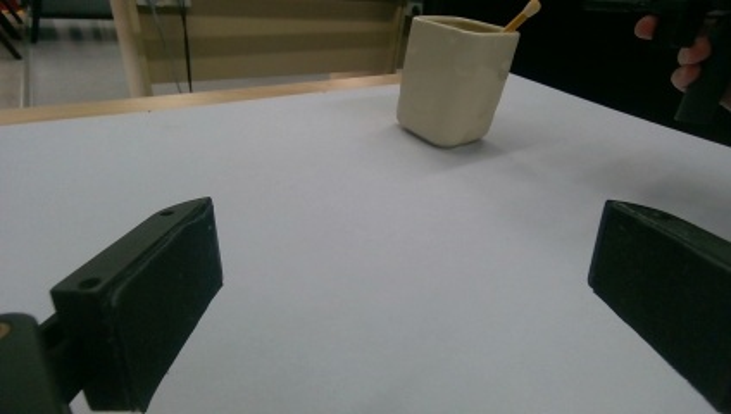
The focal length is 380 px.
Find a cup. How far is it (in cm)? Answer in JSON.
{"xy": [456, 80], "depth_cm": 33.1}
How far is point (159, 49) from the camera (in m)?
1.359
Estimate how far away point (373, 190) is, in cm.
29.5
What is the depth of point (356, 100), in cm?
45.7
